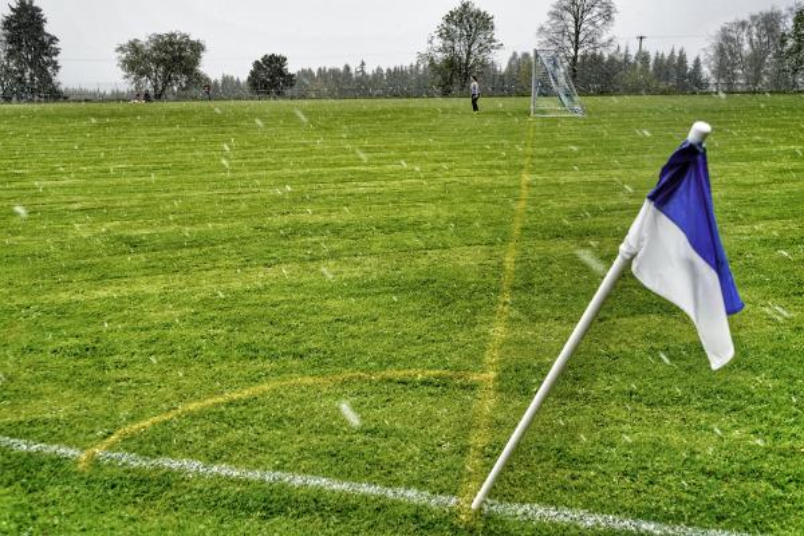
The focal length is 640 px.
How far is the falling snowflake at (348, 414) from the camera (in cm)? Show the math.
Edge pixels: (339, 402), (359, 426)
Physical size: about 25.6 cm
Size in the image = sqrt((359 - 339)^2 + (426 - 402)^2) = 31 px
Distance from the camera = focal length * physical size / size in the image = 640 * 25.6 / 31 = 528.5 cm
